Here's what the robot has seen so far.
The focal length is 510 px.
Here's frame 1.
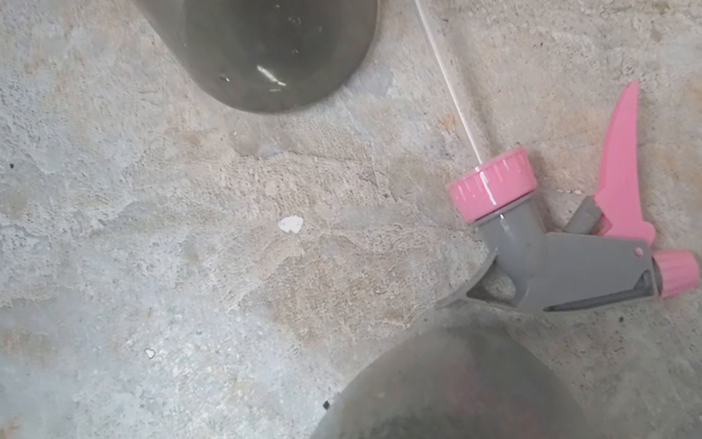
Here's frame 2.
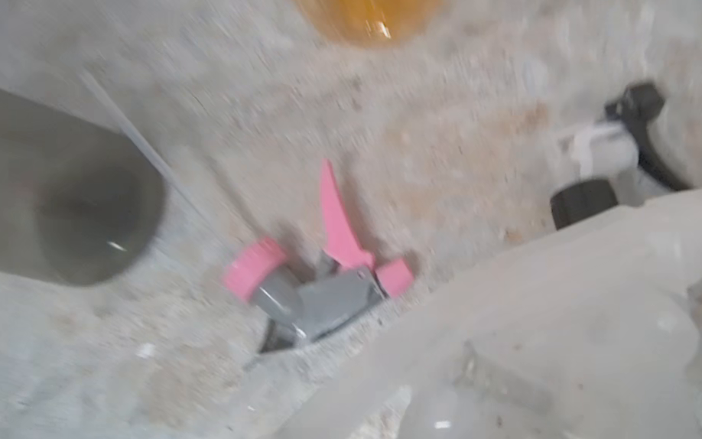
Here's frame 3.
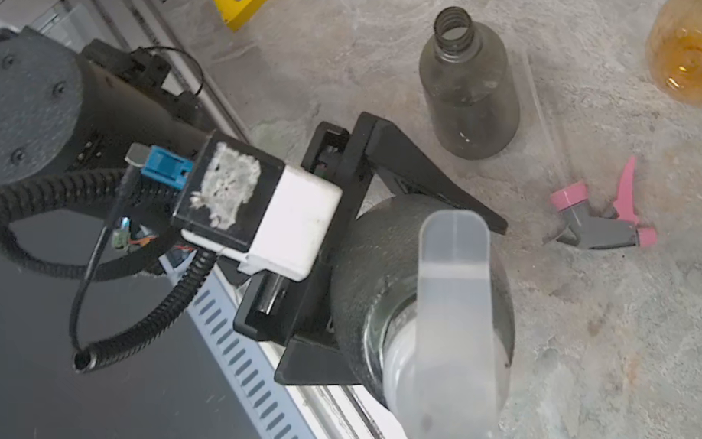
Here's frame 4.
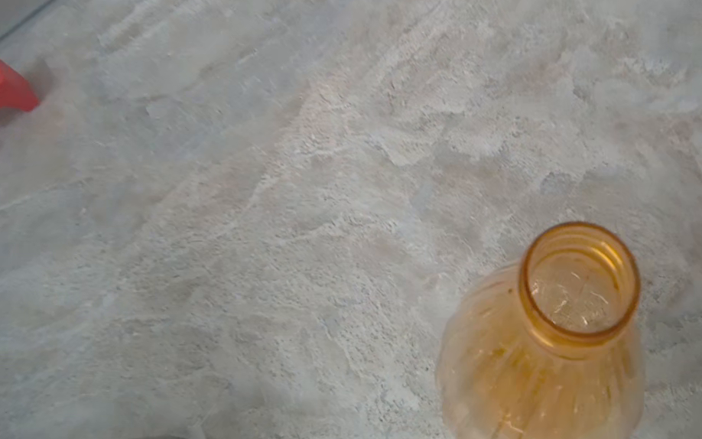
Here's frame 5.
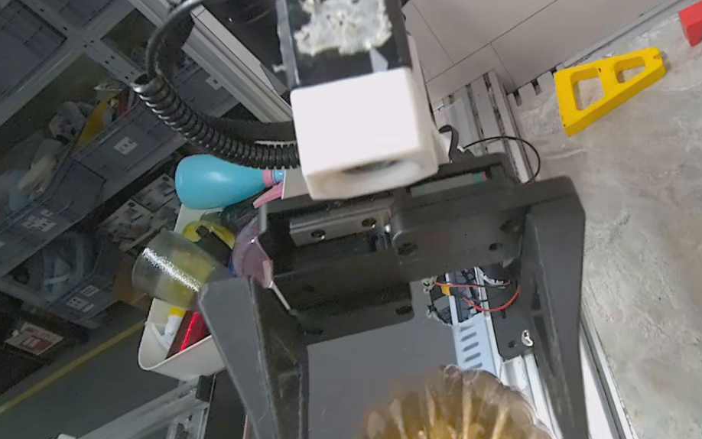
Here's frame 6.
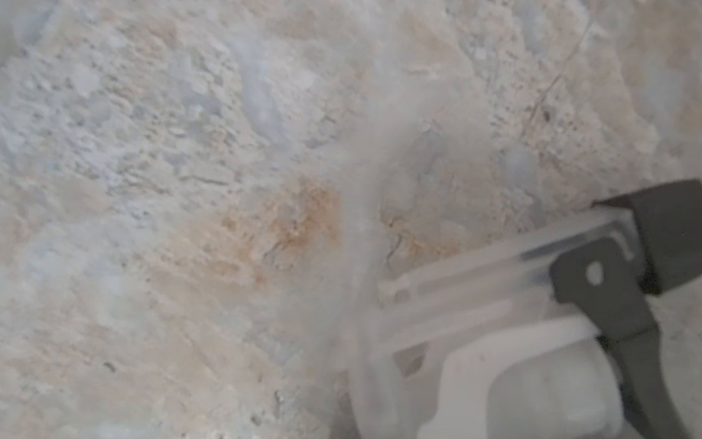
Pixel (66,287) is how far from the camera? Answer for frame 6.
11.0 cm

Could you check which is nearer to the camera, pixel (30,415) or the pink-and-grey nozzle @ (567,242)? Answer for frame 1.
the pink-and-grey nozzle @ (567,242)

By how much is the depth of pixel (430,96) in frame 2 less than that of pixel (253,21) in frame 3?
29.9 cm

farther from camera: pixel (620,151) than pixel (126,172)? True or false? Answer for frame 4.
false

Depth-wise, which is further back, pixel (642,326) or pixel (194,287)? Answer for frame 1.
pixel (194,287)

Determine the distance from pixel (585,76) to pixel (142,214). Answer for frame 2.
25.1 cm

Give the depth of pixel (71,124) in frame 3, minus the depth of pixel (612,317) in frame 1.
5.5 cm

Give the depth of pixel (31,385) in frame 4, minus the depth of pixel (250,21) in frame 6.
24.8 cm

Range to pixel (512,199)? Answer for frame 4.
30.6 cm

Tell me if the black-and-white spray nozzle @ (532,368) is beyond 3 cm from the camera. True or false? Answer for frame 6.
true

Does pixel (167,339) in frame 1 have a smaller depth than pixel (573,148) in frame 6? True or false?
false

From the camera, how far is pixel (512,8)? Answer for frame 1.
21.0 cm

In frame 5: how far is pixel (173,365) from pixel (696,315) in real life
64.5 cm

